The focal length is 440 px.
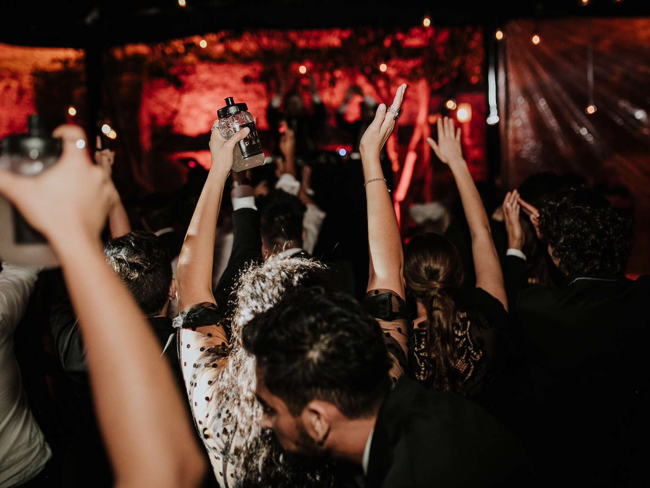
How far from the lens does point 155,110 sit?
5451mm

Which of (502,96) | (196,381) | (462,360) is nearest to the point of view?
(196,381)

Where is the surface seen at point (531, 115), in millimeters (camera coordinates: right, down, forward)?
(2510, -1561, 5327)

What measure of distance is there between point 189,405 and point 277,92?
15.5 ft

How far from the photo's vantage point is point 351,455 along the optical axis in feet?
3.06

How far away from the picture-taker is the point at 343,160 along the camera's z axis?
392cm

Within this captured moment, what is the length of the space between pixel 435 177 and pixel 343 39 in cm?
202

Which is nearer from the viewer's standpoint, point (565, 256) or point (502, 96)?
point (565, 256)

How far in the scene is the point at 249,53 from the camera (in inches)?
211

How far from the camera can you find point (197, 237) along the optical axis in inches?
52.6

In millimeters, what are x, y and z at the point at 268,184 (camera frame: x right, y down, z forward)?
(-483, -509, 3714)

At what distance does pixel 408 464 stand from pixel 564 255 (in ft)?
4.06

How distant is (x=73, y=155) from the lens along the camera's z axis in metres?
0.65

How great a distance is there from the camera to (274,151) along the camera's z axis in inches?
186

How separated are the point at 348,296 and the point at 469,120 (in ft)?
16.7

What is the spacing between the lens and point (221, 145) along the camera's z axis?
1397 mm

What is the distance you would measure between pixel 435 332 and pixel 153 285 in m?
1.07

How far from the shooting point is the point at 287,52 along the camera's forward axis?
5.39 metres

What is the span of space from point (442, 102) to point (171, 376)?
17.7 ft

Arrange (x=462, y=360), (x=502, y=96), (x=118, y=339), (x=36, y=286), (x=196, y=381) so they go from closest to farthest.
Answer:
(x=118, y=339) → (x=196, y=381) → (x=462, y=360) → (x=36, y=286) → (x=502, y=96)

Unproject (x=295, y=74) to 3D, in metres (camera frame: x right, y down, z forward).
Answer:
(-0.36, -2.10, 5.43)

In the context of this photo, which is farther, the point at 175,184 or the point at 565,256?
the point at 175,184
